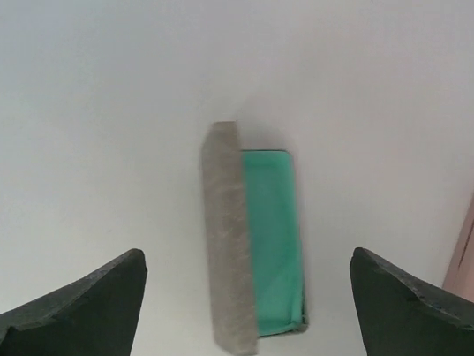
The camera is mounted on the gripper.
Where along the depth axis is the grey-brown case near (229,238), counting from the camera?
~253 mm
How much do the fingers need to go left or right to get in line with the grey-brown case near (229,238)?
14 mm to the left
